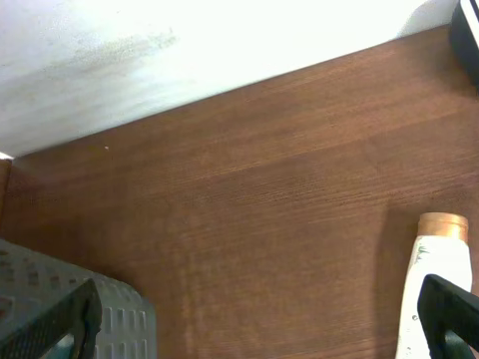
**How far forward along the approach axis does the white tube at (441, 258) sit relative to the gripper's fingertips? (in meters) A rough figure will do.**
0.19 meters

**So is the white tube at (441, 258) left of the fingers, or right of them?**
right

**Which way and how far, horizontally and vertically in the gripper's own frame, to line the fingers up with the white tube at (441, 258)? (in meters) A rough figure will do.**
0.18 meters right, then 0.14 meters down

